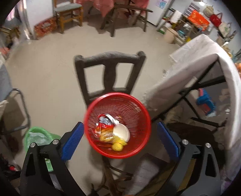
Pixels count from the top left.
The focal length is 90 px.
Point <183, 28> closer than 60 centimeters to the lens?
No
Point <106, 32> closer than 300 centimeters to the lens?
Yes
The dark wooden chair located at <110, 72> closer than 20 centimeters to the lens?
No
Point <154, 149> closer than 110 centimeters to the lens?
Yes
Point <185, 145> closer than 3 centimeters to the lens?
No
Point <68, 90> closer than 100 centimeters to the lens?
Yes
